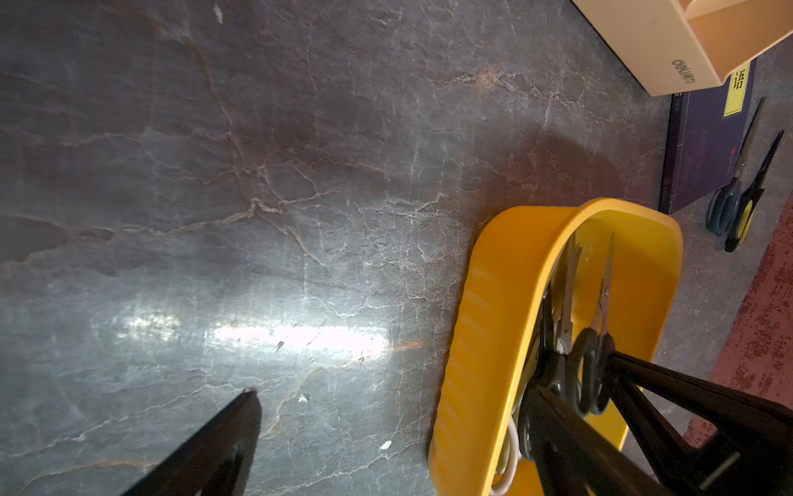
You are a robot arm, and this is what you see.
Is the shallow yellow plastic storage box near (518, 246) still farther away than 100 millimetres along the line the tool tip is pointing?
nope
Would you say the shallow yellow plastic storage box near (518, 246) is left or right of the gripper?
right
